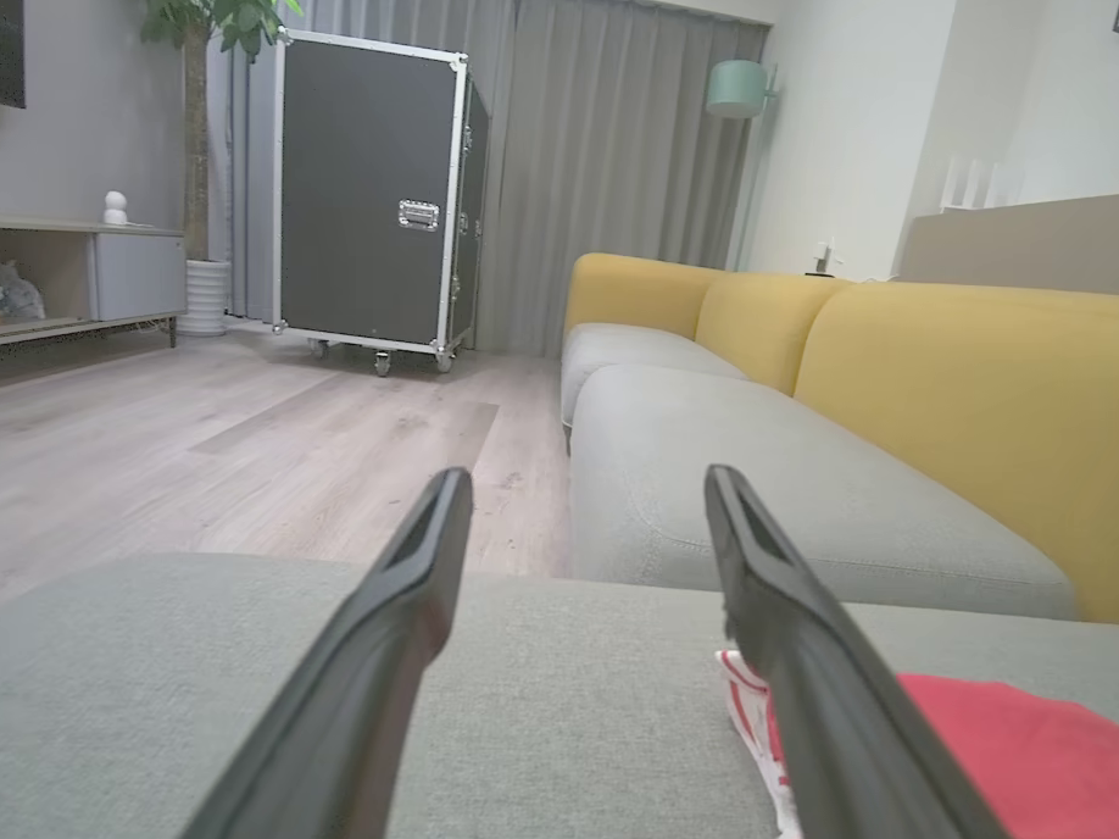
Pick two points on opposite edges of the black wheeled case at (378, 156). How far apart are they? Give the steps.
True size: about 116.7 cm
Endpoints: (369, 347), (385, 42)
Size in the image = sqrt((385 - 369)^2 + (347 - 42)^2) = 305 px
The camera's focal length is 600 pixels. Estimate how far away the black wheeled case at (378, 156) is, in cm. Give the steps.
Depth = focal length * true size / size in the image = 600 * 116.7 / 305 = 229.6 cm
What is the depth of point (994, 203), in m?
1.712
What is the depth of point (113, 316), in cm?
213.4
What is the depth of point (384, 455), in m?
1.671
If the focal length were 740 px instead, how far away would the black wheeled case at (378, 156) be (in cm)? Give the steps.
Depth = focal length * true size / size in the image = 740 * 116.7 / 305 = 283.1 cm
